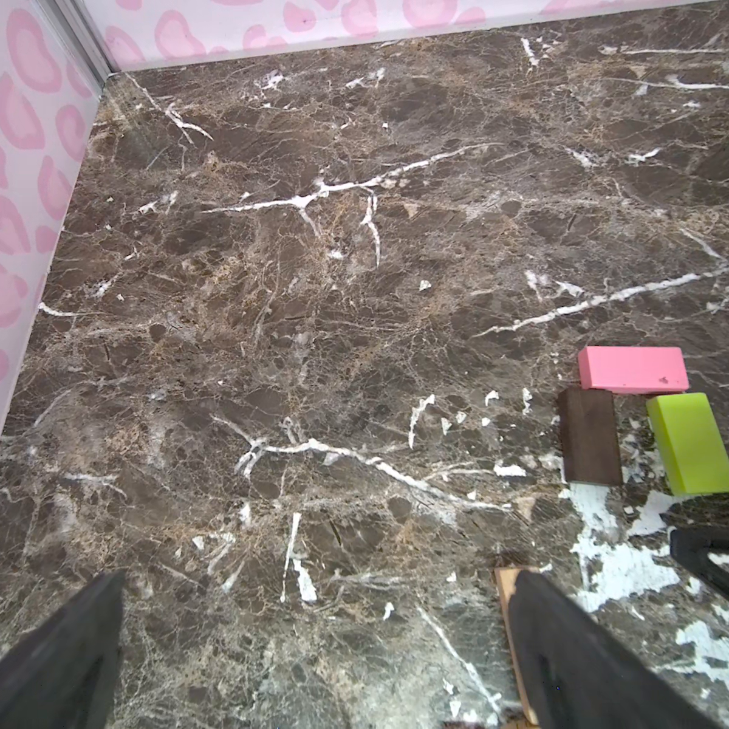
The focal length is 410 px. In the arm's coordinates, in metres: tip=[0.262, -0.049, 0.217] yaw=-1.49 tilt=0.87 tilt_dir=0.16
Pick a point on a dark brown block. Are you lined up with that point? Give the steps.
Dark brown block: at (585, 406)
Going straight down, the gripper lands at: (344, 561)
Gap right in the image: about 0.170 m
Gap up in the image: about 0.093 m
Image right, in the arm's axes = (cos(yaw), sin(yaw)) = (cos(-1.49), sin(-1.49)) = (0.081, -0.997)
Image up, in the arm's axes = (-sin(yaw), cos(yaw)) = (0.997, 0.081)
Move = gap right * image right + gap up * image up = 0.170 * (0.081, -0.997) + 0.093 * (0.997, 0.081) = (0.106, -0.162) m
Target = tip + move = (0.262, -0.049) + (0.106, -0.162) = (0.368, -0.211) m
Distance to move = sqrt(0.106^2 + (-0.162)^2) = 0.194 m
Lined up (within 0.02 m)? 0.194 >= 0.02, so no
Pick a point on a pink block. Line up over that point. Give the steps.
Pink block: at (630, 370)
Going straight down, the gripper lands at: (344, 561)
Gap right in the image: about 0.204 m
Gap up in the image: about 0.115 m
Image right, in the arm's axes = (cos(yaw), sin(yaw)) = (cos(-1.49), sin(-1.49)) = (0.081, -0.997)
Image up, in the arm's axes = (-sin(yaw), cos(yaw)) = (0.997, 0.081)
Move = gap right * image right + gap up * image up = 0.204 * (0.081, -0.997) + 0.115 * (0.997, 0.081) = (0.131, -0.194) m
Target = tip + move = (0.262, -0.049) + (0.131, -0.194) = (0.393, -0.243) m
Distance to move = sqrt(0.131^2 + (-0.194)^2) = 0.234 m
Lined up to begin with (within 0.02 m)? 0.234 >= 0.02, so no
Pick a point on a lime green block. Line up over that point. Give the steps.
Lime green block: at (691, 446)
Going straight down, the gripper lands at: (344, 561)
Gap right in the image: about 0.227 m
Gap up in the image: about 0.065 m
Image right, in the arm's axes = (cos(yaw), sin(yaw)) = (cos(-1.49), sin(-1.49)) = (0.081, -0.997)
Image up, in the arm's axes = (-sin(yaw), cos(yaw)) = (0.997, 0.081)
Move = gap right * image right + gap up * image up = 0.227 * (0.081, -0.997) + 0.065 * (0.997, 0.081) = (0.083, -0.221) m
Target = tip + move = (0.262, -0.049) + (0.083, -0.221) = (0.345, -0.270) m
Distance to move = sqrt(0.083^2 + (-0.221)^2) = 0.236 m
Lined up to begin with (within 0.02 m)? 0.236 >= 0.02, so no
